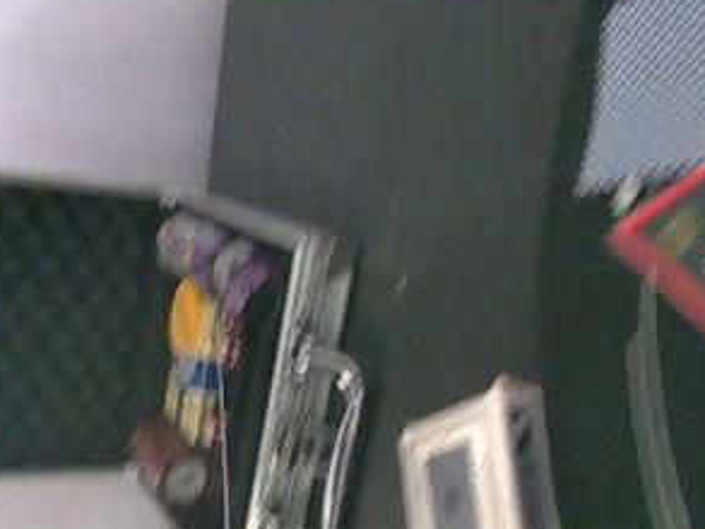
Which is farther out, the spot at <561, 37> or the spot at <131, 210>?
The spot at <131, 210>
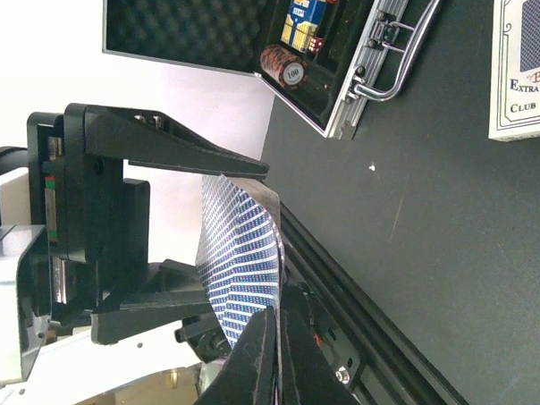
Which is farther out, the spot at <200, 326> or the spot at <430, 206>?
The spot at <200, 326>
